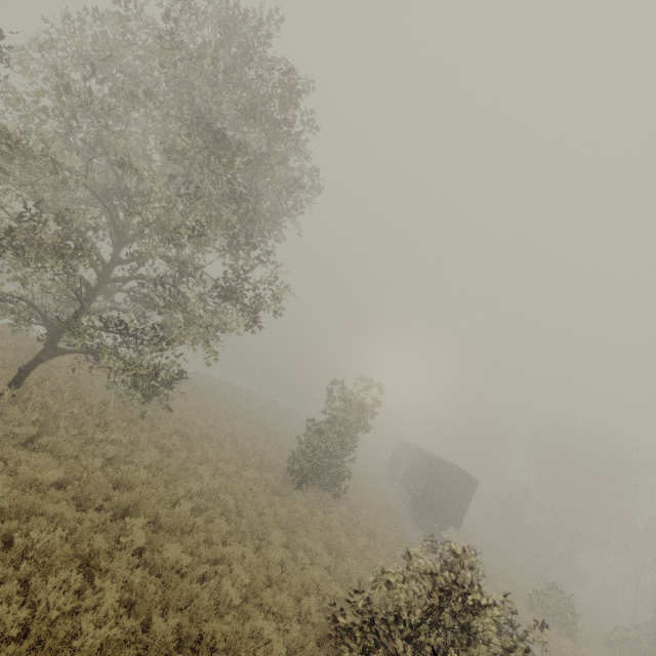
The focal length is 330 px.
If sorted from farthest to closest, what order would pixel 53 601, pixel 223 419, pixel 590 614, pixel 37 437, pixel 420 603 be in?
pixel 590 614
pixel 223 419
pixel 37 437
pixel 420 603
pixel 53 601

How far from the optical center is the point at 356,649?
19.8ft

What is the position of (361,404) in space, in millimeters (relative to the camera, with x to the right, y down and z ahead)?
(2198, 5038, 21641)

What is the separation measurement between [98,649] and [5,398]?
28.8ft

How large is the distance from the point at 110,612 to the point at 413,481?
25851mm

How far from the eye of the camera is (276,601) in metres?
7.86

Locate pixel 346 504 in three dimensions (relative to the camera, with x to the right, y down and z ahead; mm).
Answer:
(1117, 10411, 19312)

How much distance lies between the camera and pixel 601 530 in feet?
113

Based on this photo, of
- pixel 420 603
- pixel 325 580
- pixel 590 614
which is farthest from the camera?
pixel 590 614

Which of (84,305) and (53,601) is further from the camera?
(84,305)

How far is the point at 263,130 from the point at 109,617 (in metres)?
11.9

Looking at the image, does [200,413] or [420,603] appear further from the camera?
[200,413]

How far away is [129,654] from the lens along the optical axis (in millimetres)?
5242

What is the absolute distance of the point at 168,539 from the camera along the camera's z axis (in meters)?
8.45

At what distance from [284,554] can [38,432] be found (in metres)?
8.44

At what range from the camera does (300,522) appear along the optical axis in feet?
45.3

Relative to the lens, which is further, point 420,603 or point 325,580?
point 325,580

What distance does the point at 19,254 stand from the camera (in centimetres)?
925

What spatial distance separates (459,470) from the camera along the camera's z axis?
80.6ft

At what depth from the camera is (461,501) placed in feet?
79.1
